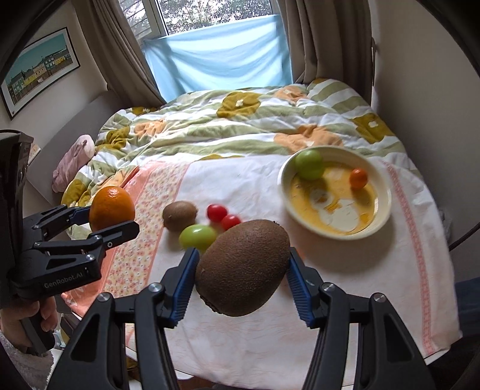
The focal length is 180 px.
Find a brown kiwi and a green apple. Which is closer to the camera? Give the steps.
Brown kiwi: pixel (243, 267), depth ≈ 9.3 cm
Green apple: pixel (309, 164), depth ≈ 28.2 cm
Compare the depths: 9.3 < 28.2
Answer: brown kiwi
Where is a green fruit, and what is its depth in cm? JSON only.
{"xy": [198, 236], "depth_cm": 24.1}
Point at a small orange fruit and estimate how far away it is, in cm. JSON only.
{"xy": [358, 178], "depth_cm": 26.1}
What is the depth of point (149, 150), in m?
0.874
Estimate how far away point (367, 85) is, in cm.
86.9
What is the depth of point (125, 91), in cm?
115.1
